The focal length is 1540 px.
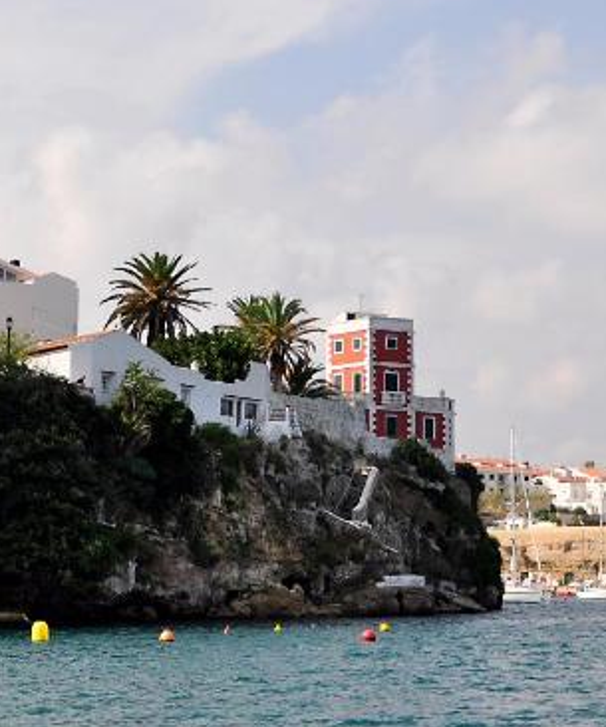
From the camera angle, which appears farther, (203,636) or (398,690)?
(203,636)

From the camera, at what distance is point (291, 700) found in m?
43.5

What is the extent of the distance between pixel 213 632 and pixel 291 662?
67.3 ft

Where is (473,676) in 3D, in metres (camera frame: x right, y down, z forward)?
(5.82, 10.68, 52.95)

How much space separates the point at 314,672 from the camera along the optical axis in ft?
174

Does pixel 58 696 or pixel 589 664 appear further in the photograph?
pixel 589 664

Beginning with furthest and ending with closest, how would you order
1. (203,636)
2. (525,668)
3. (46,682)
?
(203,636) → (525,668) → (46,682)

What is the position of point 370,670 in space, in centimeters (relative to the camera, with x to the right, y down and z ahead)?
(236, 1079, 5434)

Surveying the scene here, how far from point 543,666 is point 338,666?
26.8 feet

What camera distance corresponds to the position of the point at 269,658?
59.3 metres

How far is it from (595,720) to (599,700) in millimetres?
5540

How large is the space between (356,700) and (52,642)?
25005 millimetres

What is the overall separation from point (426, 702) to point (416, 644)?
26.5 meters

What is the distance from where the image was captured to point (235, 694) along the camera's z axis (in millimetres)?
44723

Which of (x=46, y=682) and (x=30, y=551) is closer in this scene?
(x=46, y=682)

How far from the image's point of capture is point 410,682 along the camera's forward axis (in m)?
50.1

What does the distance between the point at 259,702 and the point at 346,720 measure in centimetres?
447

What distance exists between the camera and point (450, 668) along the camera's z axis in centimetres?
5653

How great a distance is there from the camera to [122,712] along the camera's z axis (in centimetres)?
3979

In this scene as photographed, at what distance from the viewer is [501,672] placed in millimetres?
55143

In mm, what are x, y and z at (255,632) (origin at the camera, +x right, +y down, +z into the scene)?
(-2427, 13654, 78052)

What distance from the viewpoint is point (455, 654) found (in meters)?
64.3

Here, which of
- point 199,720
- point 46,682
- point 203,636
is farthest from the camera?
point 203,636
